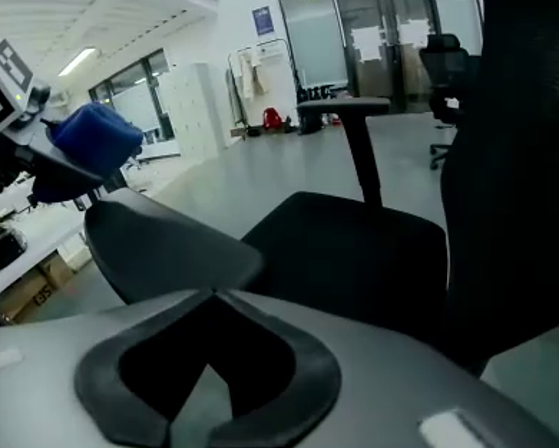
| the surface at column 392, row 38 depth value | 264.3 centimeters. |
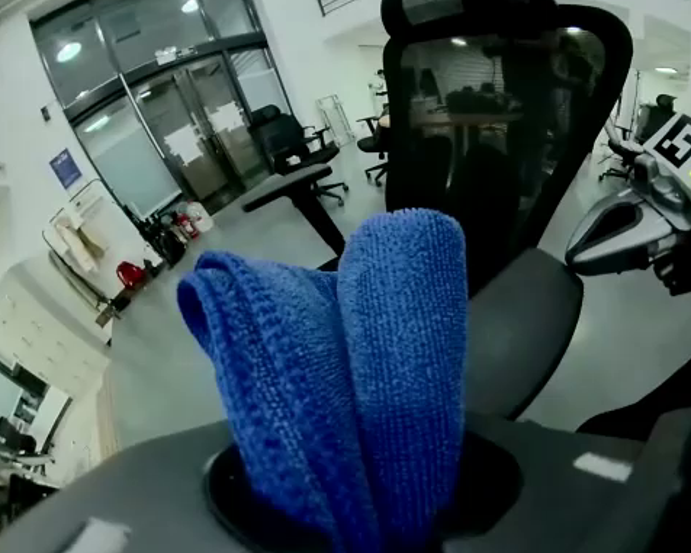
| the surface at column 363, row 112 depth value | 470.4 centimeters. |
